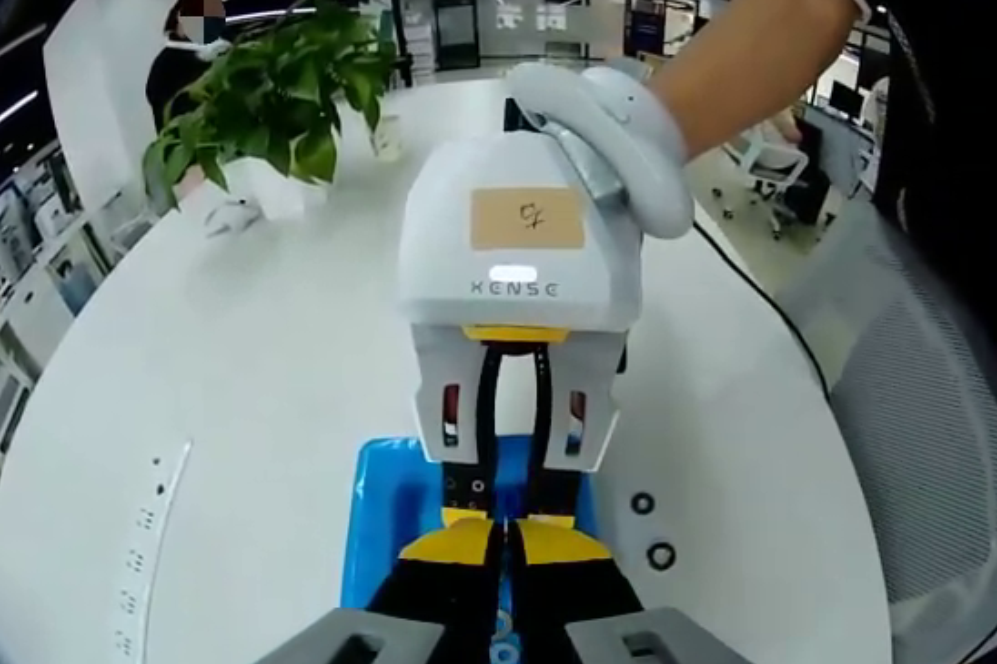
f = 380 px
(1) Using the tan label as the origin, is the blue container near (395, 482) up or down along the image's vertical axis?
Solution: down
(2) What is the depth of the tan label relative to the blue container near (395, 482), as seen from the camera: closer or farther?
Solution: closer
